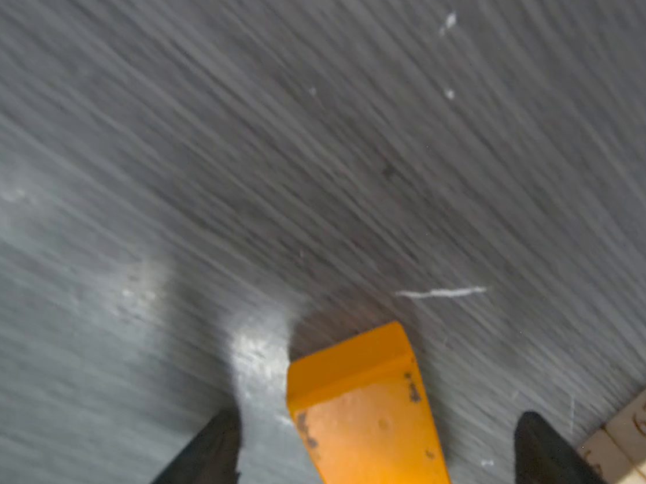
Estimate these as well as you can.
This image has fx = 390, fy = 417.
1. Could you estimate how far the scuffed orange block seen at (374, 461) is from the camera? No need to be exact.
~89 mm
